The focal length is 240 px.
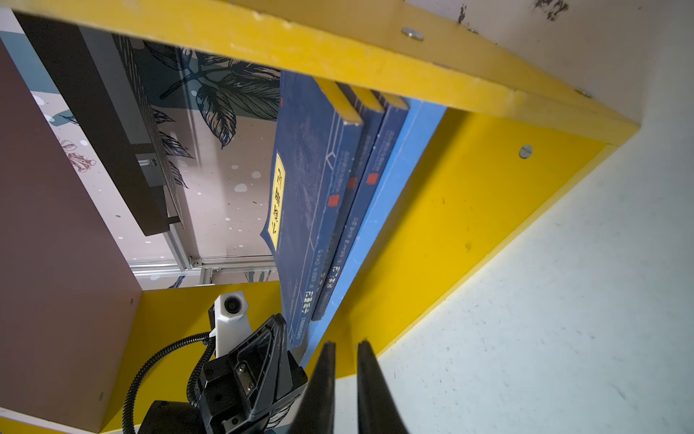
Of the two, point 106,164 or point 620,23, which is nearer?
point 620,23

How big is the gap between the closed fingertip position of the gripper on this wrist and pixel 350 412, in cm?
56.3

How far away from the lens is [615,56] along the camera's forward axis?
14.7cm

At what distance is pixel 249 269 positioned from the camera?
0.884 meters

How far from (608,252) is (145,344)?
23.39 inches

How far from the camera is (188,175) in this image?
22.27 inches

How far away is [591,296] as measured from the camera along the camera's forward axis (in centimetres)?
15.6

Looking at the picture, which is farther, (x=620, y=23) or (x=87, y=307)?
(x=87, y=307)

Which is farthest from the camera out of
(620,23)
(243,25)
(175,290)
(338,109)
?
(175,290)

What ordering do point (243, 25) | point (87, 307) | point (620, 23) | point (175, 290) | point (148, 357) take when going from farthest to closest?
point (175, 290) > point (148, 357) > point (87, 307) > point (620, 23) > point (243, 25)

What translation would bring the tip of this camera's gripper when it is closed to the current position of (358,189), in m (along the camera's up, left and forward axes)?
(0.062, -0.007, 0.030)

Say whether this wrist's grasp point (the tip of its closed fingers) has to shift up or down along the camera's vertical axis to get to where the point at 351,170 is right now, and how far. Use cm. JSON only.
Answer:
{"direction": "up", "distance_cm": 6.9}

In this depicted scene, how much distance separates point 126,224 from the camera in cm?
64.3

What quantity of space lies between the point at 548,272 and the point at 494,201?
0.063m

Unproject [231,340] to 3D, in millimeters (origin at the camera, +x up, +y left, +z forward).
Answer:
(-145, 138, 295)

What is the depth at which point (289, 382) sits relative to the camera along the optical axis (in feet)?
0.838

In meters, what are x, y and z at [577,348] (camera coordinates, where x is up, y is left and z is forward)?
(-0.084, -0.154, 0.162)

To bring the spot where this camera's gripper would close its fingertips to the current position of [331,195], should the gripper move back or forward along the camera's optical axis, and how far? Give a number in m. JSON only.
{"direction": "forward", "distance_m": 0.026}

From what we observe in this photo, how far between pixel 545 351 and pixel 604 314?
0.049 meters

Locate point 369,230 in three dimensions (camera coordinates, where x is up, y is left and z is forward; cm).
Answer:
(-0.9, -1.4, 14.5)

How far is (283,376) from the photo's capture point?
9.77 inches

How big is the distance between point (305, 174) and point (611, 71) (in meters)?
0.195

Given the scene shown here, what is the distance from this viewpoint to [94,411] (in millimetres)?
325

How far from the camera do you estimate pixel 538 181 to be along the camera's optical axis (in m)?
0.176

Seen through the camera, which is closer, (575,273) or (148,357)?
(575,273)

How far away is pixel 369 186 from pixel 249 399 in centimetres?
23.6

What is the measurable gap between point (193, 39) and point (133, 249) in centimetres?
89.3
